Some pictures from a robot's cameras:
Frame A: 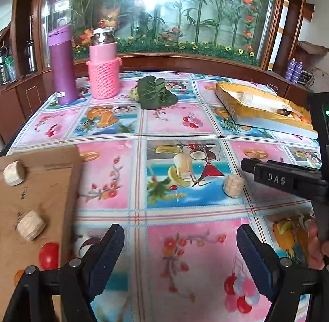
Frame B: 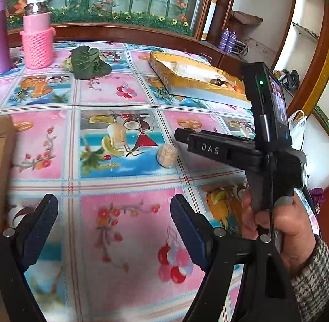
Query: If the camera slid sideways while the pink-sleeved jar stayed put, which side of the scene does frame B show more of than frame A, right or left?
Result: Right
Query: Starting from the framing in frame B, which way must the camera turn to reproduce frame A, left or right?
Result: Left
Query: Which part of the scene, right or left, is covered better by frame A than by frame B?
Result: Left
